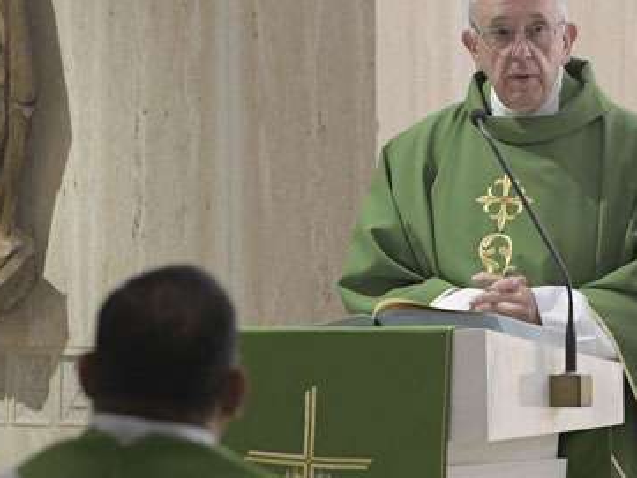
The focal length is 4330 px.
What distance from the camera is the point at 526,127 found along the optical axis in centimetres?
1128

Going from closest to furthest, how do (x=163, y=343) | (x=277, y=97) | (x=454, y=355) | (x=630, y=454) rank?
(x=163, y=343)
(x=454, y=355)
(x=630, y=454)
(x=277, y=97)

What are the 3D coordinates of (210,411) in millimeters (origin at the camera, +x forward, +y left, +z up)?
(5631, 140, -225)

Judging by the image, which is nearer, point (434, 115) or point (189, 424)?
point (189, 424)

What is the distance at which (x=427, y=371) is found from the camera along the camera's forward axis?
8332 mm

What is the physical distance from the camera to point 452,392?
327 inches

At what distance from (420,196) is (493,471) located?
2.30 m

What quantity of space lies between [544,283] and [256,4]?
12.2ft

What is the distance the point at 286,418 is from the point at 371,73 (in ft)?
18.6

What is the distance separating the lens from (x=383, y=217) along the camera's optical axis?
37.6 feet

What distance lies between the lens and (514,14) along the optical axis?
11014 mm

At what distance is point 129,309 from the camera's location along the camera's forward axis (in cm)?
555

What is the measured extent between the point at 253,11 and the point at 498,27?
3672mm

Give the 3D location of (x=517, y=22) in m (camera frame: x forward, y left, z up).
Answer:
(11.01, -0.51, 0.55)

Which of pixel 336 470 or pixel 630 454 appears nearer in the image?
pixel 336 470

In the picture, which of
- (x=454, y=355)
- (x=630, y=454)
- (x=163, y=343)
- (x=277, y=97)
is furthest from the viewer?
(x=277, y=97)

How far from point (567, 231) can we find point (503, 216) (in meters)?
0.17

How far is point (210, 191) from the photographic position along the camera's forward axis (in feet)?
48.8

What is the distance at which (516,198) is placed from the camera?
1120cm

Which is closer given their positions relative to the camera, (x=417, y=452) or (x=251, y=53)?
(x=417, y=452)

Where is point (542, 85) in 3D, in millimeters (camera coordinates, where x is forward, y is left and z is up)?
(11120, -576, 394)

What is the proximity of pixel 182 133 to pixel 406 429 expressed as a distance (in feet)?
21.8

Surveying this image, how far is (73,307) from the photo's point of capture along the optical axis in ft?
50.4
